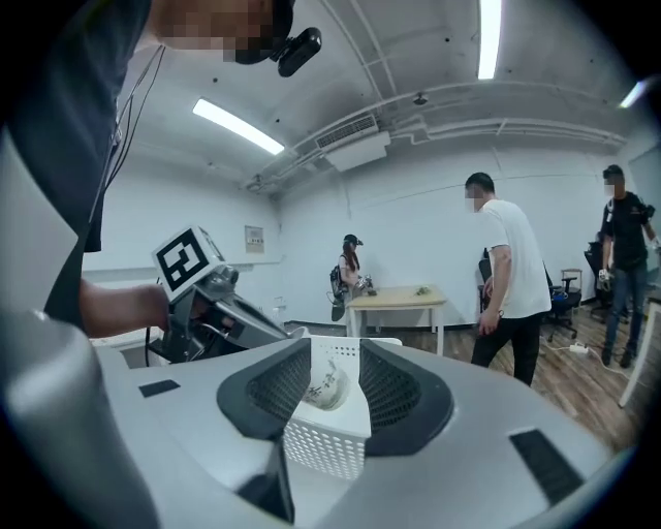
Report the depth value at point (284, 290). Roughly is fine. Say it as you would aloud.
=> Three hundred fifty-seven centimetres.
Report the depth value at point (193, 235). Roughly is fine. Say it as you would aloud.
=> Fourteen centimetres.
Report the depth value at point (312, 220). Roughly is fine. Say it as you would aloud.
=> Three hundred twelve centimetres.
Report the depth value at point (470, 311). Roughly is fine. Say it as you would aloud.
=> One hundred seventy-nine centimetres.
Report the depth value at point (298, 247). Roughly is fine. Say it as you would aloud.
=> Three hundred thirty centimetres.
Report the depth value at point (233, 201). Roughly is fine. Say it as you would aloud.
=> Two hundred sixty-four centimetres.
